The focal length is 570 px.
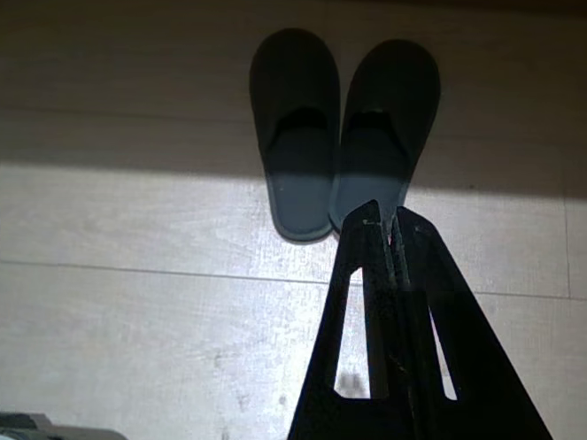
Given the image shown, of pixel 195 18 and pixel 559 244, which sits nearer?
pixel 559 244

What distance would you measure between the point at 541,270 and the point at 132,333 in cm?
47.2

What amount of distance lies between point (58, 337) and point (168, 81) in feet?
1.093

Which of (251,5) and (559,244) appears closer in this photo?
(559,244)

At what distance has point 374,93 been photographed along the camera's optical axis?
66.8 centimetres

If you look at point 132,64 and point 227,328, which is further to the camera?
point 132,64

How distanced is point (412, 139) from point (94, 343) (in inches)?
16.93

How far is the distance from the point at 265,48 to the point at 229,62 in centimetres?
4.9

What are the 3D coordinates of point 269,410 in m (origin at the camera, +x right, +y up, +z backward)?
(-0.023, -0.206, -0.615)

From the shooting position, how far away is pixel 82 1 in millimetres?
787

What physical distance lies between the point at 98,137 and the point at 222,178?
0.162 meters

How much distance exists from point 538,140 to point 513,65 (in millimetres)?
108

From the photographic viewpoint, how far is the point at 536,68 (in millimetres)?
720

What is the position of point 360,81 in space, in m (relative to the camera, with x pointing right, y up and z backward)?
(0.085, 0.170, -0.702)

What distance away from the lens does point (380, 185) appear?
660 mm

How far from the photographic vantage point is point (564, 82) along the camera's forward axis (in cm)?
71.1

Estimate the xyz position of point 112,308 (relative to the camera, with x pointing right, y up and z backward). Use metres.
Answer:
(-0.200, -0.100, -0.659)

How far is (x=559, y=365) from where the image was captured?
0.606m

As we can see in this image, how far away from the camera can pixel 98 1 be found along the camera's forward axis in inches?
30.94

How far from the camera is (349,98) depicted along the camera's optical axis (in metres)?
0.702

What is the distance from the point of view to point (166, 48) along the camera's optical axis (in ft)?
2.483
